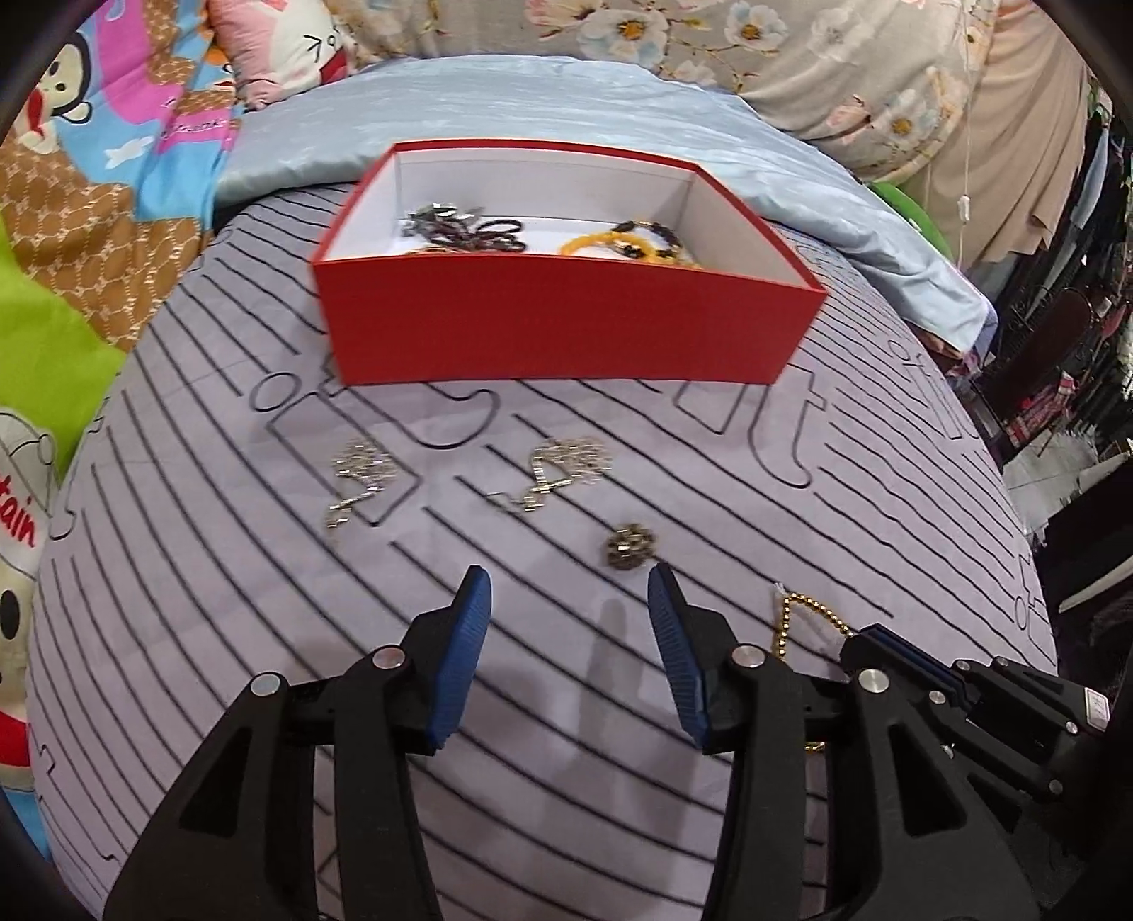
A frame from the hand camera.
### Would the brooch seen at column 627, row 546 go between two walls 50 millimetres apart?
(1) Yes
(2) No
(1) Yes

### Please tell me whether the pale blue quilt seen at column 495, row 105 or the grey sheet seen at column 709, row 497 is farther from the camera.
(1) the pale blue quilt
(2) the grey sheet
(1) the pale blue quilt

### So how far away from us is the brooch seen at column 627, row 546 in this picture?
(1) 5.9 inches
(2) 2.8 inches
(1) 5.9 inches

